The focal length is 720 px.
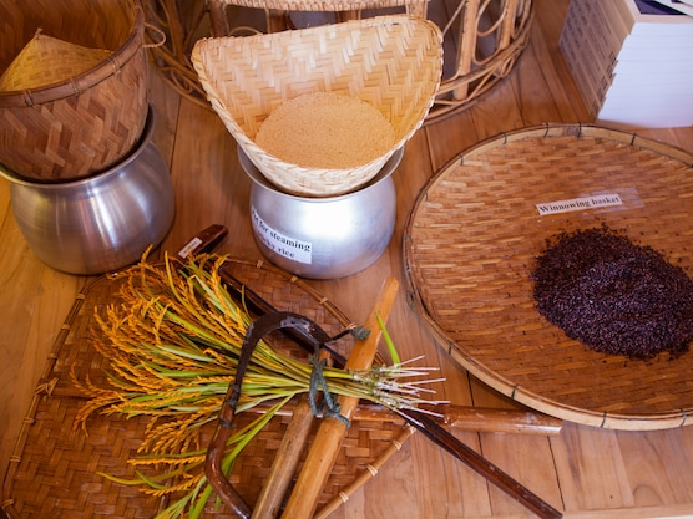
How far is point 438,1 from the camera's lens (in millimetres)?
1734

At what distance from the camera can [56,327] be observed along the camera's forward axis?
3.94 ft

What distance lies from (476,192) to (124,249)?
633 millimetres

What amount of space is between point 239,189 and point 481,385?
1.97 ft

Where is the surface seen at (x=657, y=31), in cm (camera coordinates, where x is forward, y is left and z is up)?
(129, -56, 41)

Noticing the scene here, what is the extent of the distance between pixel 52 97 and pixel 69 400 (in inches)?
17.1

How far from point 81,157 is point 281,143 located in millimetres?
298

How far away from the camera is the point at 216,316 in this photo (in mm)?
971

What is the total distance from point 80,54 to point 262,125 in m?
0.30

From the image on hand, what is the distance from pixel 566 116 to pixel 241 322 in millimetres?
905

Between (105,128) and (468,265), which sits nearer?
(105,128)

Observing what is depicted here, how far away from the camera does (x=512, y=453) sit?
1061 millimetres

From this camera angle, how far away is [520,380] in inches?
41.8

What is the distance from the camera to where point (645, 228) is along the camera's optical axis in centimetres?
127

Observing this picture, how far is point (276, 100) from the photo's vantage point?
1209 millimetres

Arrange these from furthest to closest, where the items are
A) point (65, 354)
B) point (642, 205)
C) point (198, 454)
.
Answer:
point (642, 205)
point (65, 354)
point (198, 454)

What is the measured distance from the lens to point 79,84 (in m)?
0.93

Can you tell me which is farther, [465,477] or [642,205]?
[642,205]

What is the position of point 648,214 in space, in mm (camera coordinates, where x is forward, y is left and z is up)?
(1288, -539, 80)

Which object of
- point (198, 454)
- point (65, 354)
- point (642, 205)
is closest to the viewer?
point (198, 454)

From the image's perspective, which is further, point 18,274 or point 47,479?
point 18,274

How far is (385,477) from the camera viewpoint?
103 centimetres

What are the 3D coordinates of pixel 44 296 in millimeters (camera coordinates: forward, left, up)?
(1239, 526, -65)
